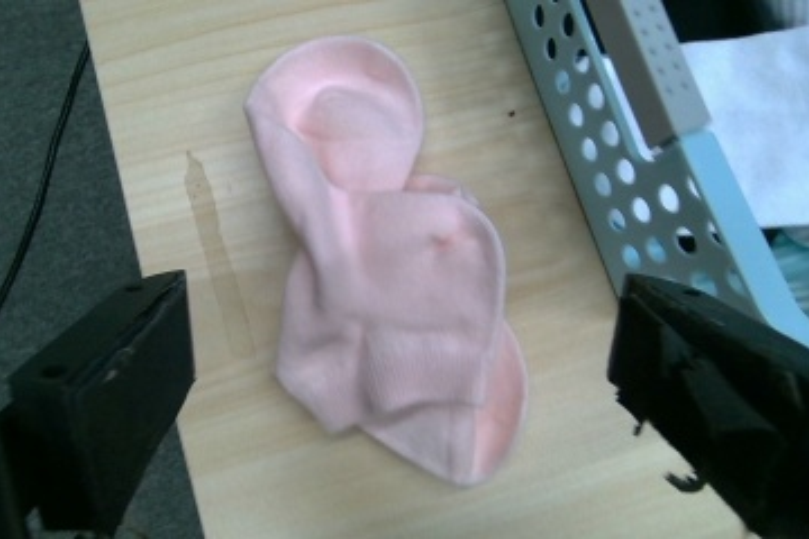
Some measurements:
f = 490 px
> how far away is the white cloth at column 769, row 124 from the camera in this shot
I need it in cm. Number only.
20
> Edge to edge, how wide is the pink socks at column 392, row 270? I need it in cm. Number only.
8
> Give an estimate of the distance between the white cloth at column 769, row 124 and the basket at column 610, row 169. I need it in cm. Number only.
8
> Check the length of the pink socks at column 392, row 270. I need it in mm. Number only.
176
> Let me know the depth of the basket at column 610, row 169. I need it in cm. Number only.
18
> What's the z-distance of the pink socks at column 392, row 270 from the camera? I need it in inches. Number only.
7
